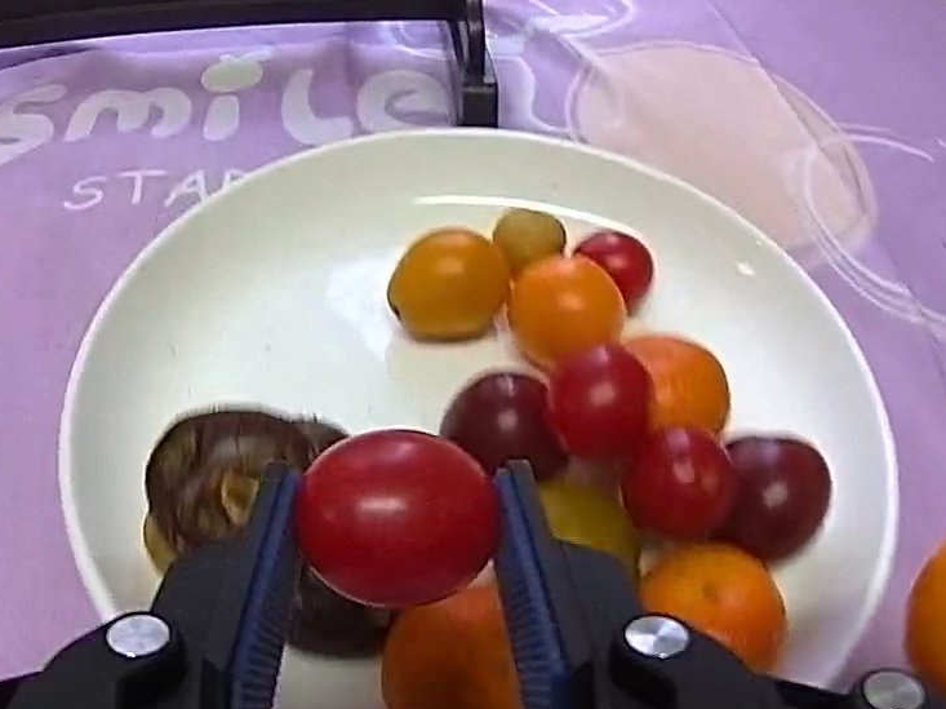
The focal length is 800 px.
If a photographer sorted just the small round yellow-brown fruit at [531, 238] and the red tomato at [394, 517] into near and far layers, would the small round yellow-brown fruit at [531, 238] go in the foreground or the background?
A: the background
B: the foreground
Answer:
A
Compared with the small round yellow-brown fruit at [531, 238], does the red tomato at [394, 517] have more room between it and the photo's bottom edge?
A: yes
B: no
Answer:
B
